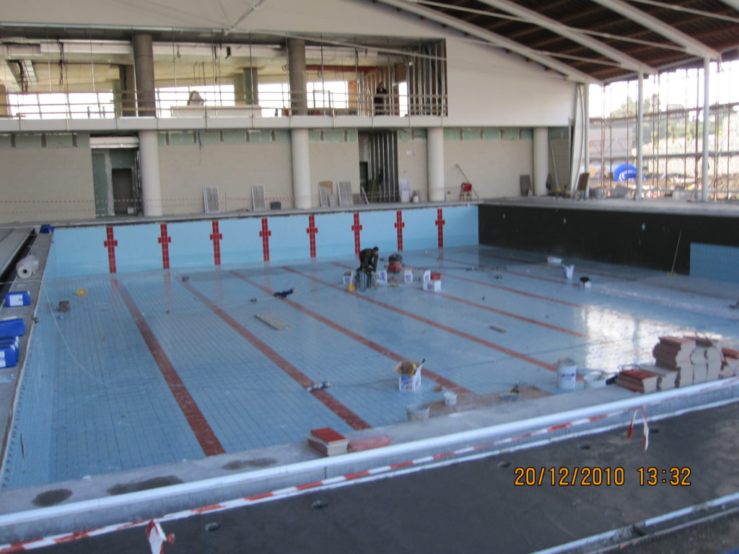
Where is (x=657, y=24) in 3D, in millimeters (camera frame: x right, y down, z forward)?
(6402, -5615, 15820)

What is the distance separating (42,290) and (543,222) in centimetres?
1222

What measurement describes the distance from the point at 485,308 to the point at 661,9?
30.3 feet

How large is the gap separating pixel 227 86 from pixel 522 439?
25412 mm

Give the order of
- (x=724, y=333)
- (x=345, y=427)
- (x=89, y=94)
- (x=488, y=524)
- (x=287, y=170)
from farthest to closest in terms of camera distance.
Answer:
(x=89, y=94) → (x=287, y=170) → (x=724, y=333) → (x=345, y=427) → (x=488, y=524)

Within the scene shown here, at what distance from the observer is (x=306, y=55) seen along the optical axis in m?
21.7

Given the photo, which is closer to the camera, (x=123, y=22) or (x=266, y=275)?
(x=266, y=275)

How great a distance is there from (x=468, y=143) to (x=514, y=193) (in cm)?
233

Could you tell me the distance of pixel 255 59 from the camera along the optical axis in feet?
74.5

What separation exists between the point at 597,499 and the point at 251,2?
57.1 ft

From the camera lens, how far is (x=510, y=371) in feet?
24.0

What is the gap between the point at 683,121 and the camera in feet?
72.4

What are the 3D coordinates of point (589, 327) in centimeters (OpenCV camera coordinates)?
(284, 65, 920)

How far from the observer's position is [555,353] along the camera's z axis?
7961mm

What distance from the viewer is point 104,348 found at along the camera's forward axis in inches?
349

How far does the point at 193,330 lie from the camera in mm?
9797

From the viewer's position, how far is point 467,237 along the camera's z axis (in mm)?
19969

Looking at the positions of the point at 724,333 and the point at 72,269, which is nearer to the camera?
the point at 724,333

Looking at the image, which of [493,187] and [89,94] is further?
[89,94]

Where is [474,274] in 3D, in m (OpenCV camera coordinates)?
(2.08, -0.05, 14.08)

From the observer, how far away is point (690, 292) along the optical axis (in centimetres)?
1137

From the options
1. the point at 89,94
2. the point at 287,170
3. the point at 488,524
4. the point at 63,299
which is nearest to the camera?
the point at 488,524

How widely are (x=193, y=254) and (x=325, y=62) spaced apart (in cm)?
954
